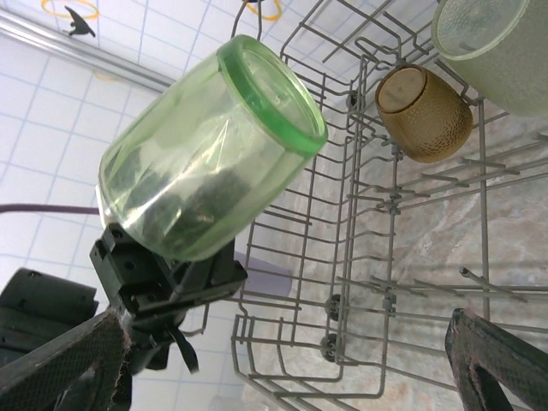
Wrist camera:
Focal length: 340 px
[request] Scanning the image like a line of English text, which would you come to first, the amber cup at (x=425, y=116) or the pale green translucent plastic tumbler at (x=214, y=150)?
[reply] The pale green translucent plastic tumbler.
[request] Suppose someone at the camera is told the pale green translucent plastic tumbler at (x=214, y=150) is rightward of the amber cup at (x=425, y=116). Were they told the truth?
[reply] No.
